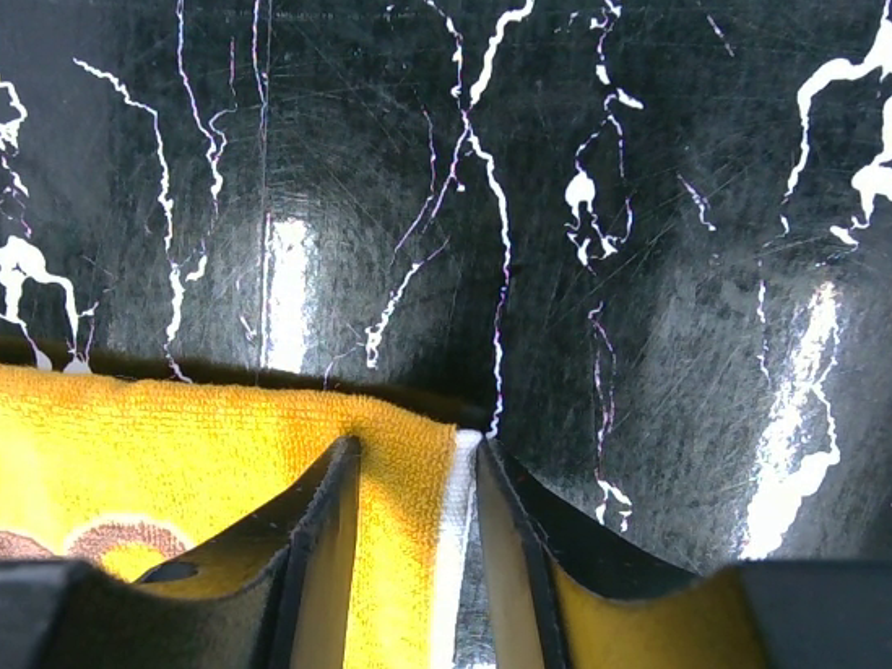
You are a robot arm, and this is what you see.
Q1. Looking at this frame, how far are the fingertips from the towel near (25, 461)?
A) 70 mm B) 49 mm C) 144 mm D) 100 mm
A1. D

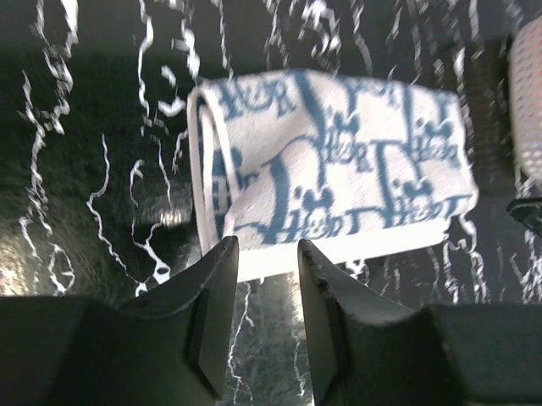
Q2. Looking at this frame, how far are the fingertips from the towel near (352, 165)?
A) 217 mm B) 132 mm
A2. B

